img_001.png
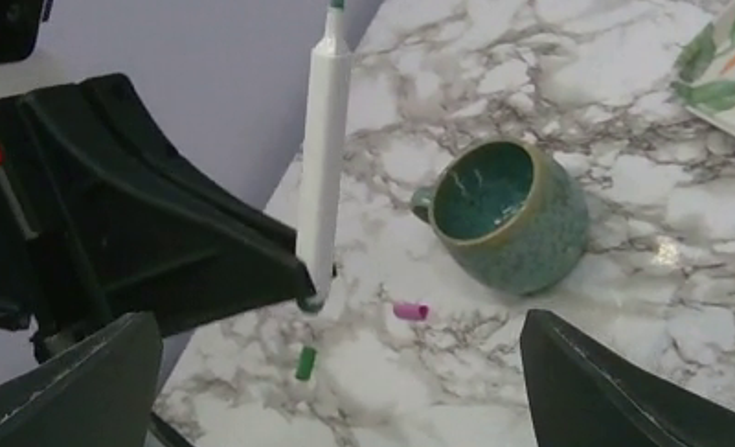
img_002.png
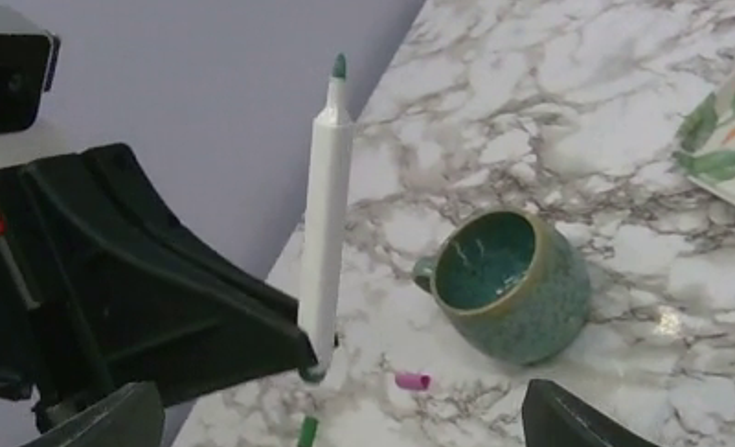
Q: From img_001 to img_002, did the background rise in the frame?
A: no
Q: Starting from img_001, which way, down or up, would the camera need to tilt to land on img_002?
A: up
